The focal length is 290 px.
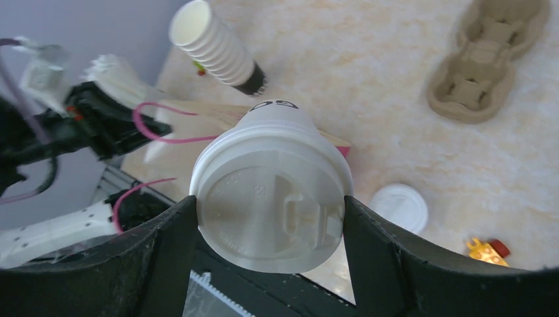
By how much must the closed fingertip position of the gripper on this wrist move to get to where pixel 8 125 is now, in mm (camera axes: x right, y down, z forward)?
(-323, -62, 191)

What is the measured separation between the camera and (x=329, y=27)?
2.139ft

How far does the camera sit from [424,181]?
1.638 feet

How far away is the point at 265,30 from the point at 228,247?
69.3 centimetres

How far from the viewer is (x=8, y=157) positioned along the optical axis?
1.181 feet

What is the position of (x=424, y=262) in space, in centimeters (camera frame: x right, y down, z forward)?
(3.4, 2.4, 6.7)

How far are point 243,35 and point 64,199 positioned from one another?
0.694m

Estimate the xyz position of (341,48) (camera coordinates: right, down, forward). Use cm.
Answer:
(13.7, -24.6, 62.6)

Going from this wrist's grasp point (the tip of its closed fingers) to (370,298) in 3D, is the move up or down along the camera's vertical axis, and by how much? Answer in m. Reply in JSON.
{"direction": "down", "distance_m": 0.029}

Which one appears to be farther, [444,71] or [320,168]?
[444,71]

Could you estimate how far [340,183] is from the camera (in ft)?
0.441

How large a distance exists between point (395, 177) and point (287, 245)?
0.425m

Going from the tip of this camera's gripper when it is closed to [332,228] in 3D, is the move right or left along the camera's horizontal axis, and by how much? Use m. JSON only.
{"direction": "right", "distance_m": 0.030}

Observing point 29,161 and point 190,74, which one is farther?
point 190,74

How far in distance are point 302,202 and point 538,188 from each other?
482 millimetres

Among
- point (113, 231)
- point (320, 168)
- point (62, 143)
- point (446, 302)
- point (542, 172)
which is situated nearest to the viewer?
point (446, 302)

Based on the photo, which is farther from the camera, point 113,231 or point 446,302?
point 113,231

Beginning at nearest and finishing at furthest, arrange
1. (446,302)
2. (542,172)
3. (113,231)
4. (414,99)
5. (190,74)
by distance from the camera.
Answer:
(446,302)
(542,172)
(414,99)
(113,231)
(190,74)

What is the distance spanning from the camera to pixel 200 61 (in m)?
0.530

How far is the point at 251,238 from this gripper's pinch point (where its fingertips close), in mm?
23

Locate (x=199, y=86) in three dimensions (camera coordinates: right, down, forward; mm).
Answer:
(-224, -206, 792)

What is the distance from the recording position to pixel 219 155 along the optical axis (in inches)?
5.24

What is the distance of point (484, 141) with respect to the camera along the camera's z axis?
47.2 centimetres

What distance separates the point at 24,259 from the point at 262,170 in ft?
2.088

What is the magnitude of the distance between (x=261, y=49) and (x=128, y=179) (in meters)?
0.534

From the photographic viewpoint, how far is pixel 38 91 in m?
0.323

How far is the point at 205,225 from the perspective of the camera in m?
0.146
